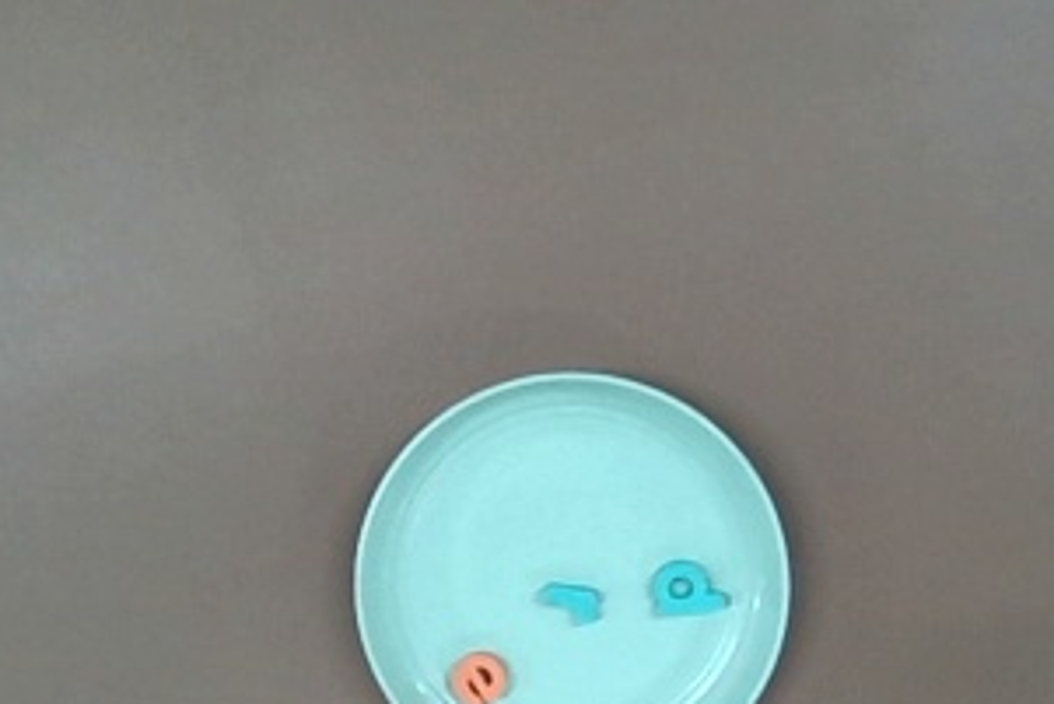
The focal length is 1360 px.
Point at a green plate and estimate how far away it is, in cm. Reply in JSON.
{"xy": [572, 527], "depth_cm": 63.7}
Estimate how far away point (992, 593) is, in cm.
63.8
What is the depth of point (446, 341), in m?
0.629
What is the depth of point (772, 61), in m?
0.606
